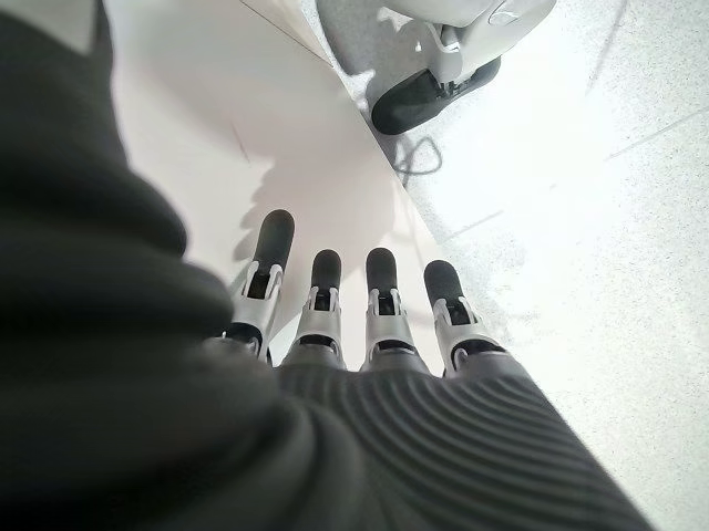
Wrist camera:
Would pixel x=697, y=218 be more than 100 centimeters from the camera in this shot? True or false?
False.
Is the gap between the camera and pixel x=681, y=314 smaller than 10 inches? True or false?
False.
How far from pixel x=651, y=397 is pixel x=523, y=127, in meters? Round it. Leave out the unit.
0.46
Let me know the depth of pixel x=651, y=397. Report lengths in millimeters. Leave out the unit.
505
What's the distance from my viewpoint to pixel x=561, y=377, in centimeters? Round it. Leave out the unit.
55
